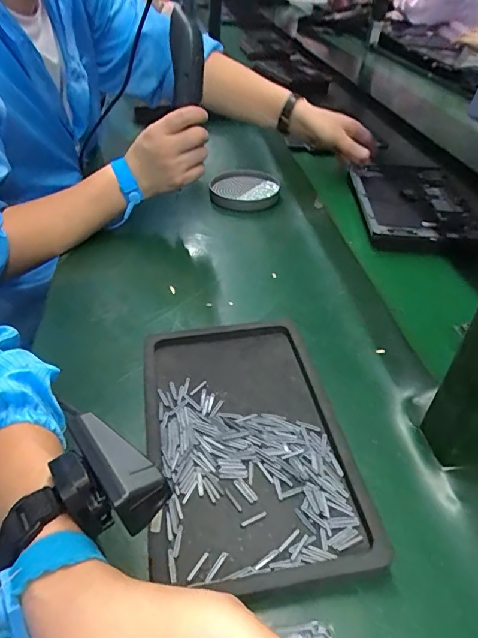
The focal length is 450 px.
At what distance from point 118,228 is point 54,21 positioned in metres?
0.32

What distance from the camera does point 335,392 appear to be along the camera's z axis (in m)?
0.43

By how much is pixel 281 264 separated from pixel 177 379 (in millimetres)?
245

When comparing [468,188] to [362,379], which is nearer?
[362,379]

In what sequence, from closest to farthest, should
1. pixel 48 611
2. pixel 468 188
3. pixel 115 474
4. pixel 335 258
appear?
1. pixel 48 611
2. pixel 115 474
3. pixel 335 258
4. pixel 468 188

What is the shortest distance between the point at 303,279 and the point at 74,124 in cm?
47.9

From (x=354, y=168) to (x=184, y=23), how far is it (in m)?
0.40

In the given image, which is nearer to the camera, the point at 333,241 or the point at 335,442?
the point at 335,442

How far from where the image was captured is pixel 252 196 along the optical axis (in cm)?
70.9

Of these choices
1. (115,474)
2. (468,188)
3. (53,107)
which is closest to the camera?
(115,474)

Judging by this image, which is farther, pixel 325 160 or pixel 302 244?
pixel 325 160

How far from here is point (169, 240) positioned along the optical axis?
62.9 centimetres

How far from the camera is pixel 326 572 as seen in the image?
11.57 inches

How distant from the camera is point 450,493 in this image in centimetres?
34.6

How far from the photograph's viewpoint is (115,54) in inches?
30.03

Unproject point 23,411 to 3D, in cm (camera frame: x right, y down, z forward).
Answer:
(-13.8, 5.9, 29.2)

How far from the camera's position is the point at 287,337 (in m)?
0.46

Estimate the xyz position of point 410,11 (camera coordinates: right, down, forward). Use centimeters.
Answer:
(61.2, -109.5, 162.3)

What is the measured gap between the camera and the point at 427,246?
62.9 cm

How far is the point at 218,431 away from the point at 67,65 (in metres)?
0.61

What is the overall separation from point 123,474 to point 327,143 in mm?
685

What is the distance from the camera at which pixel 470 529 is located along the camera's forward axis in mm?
323

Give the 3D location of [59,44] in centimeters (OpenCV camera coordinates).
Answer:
(-26.5, -40.3, 66.8)
